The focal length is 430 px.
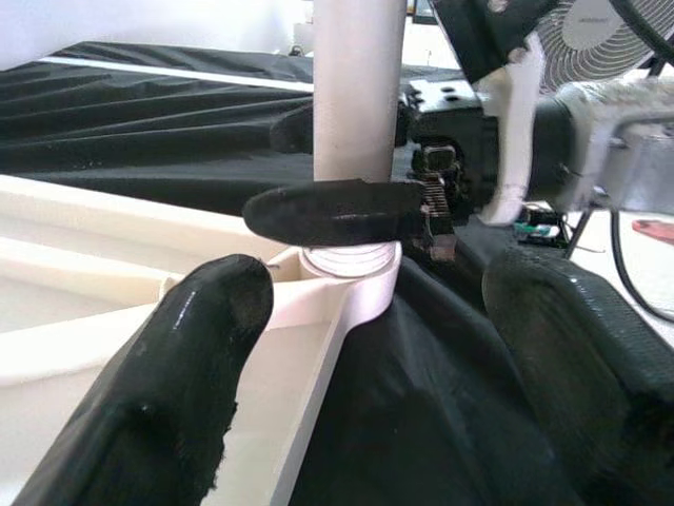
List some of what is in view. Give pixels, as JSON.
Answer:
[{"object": "fan", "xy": [610, 31]}]

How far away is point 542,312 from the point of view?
0.07m

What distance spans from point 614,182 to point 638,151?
1.4 cm

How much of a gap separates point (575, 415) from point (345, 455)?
15.2 cm

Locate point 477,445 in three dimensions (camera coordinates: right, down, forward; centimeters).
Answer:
(6.9, 9.5, 20.1)

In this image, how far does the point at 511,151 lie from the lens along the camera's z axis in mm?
155

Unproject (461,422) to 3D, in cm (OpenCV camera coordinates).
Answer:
(6.4, 8.7, 21.0)

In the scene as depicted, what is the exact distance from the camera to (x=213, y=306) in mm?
74

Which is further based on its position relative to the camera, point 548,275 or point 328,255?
point 328,255

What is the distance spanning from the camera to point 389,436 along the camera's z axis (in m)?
0.20

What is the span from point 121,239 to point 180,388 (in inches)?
11.05

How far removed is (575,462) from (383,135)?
132 mm

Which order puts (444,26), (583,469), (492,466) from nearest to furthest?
(583,469) < (444,26) < (492,466)

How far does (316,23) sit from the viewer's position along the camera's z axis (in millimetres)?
159

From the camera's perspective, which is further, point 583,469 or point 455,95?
point 455,95

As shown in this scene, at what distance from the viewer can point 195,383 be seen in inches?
2.45

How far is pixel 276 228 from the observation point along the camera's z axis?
0.532ft

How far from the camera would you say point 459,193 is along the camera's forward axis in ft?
0.56
